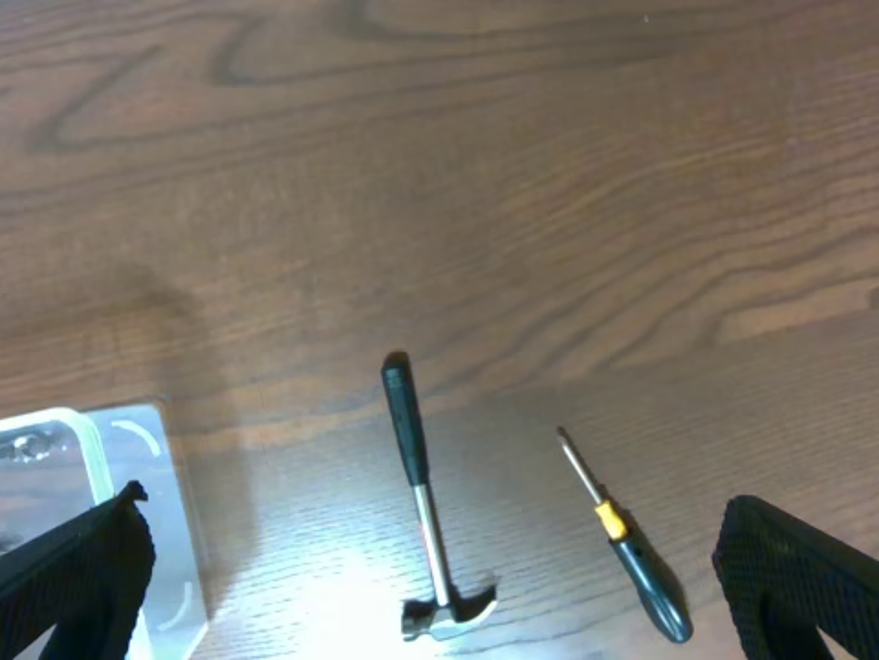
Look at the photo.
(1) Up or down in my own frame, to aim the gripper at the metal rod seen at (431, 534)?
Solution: down
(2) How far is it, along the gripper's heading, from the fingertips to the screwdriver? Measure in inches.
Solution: 8.4 in
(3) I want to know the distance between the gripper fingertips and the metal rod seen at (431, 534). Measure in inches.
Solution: 12.5 in
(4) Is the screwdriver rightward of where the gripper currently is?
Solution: yes
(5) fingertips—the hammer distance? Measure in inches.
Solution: 13.3 in
